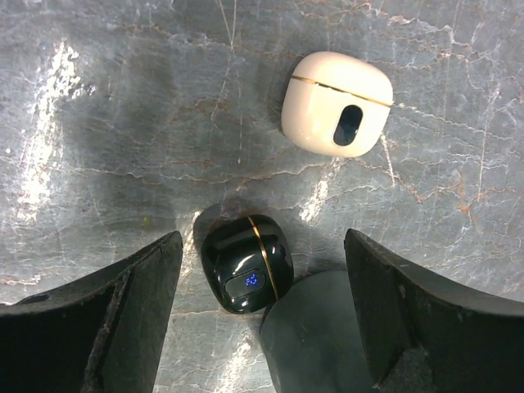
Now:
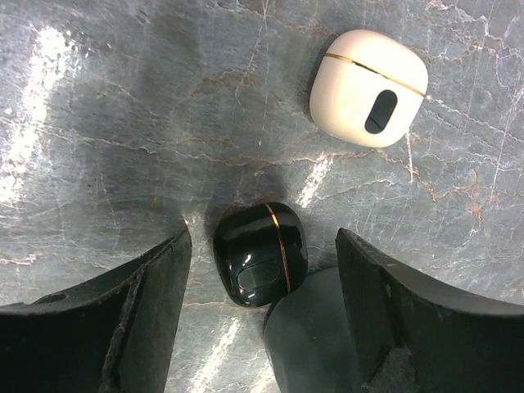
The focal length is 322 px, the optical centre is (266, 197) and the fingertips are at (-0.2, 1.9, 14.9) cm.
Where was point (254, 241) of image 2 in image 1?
[240, 252]
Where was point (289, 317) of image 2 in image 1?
[282, 321]
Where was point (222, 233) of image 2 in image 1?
[210, 245]
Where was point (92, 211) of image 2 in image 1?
[88, 233]
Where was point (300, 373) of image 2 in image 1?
[292, 375]
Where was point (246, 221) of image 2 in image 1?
[231, 233]
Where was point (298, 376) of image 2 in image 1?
[290, 377]
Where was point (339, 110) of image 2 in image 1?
[308, 126]
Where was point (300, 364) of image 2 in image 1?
[291, 366]
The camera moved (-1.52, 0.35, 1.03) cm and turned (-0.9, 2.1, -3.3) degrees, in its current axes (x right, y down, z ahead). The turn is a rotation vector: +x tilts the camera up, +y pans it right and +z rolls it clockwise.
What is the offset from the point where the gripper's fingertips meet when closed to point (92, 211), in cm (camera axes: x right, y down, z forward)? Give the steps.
Same point in image 1: (88, 233)
Lens distortion: small
With the camera's turn undone = (88, 233) rotated by (0.9, -2.1, 3.3) degrees = (71, 218)
Parallax in x = 71 - 92 = -21 px
Pixels from centre = 71 - 266 = -195 px
Depth = (focal length * move right - pixels from centre * move ahead) / parallax = (322 * (-1.52) - (-195) * 1.03) / (-21) = (-489.44 - (-200.85)) / (-21) = -288.59 / (-21) = 13.7 cm
Right of the camera = (x - centre x) * depth / focal length = (92 - 266) * 13.7 / 322 = -7.4 cm
Down from the camera = (y - centre y) * depth / focal length = (211 - 197) * 13.7 / 322 = 0.6 cm
Offset = (right, down, depth) - fingertips = (-7.4, 0.6, 13.7) - (-0.2, 1.9, 14.9) = (-7.2, -1.3, -1.2) cm
Between the fingers? no
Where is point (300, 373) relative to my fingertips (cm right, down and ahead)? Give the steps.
Same point in image 1: (292, 375)
Lens distortion: small
With the camera's turn undone = (292, 375) rotated by (0.9, -2.1, 3.3) degrees = (270, 369)
Parallax in x = 270 - 300 = -30 px
Pixels from centre = 270 - 266 = 4 px
Depth = (focal length * move right - pixels from centre * move ahead) / parallax = (322 * (-1.52) - 4 * 1.03) / (-30) = (-489.44 - 4.12) / (-30) = -493.56 / (-30) = 16.5 cm
Right of the camera = (x - centre x) * depth / focal length = (300 - 266) * 16.5 / 322 = 1.7 cm
Down from the camera = (y - centre y) * depth / focal length = (373 - 197) * 16.5 / 322 = 9.0 cm
Offset = (right, down, depth) - fingertips = (1.7, 9.0, 16.5) - (-0.2, 1.9, 14.9) = (1.9, 7.1, 1.6) cm
Between the fingers? no
